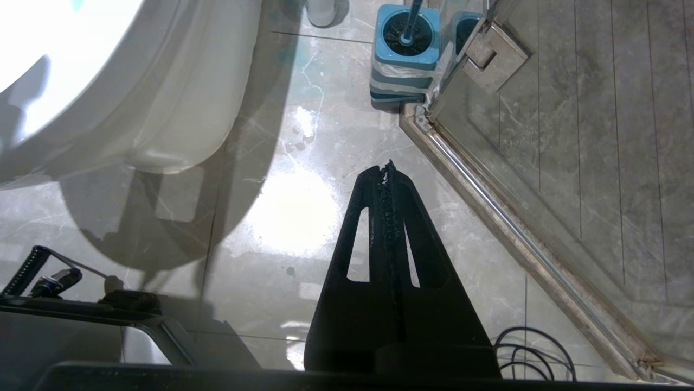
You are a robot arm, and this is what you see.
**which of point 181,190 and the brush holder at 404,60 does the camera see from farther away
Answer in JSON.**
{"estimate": "point 181,190"}

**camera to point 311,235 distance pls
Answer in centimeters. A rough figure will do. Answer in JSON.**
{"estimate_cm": 64}

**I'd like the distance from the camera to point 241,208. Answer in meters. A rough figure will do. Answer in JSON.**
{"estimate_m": 0.64}

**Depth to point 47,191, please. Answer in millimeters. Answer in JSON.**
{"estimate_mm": 636}

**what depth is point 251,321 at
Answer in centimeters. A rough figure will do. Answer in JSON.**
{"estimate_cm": 60}

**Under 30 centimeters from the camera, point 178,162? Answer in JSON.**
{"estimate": false}

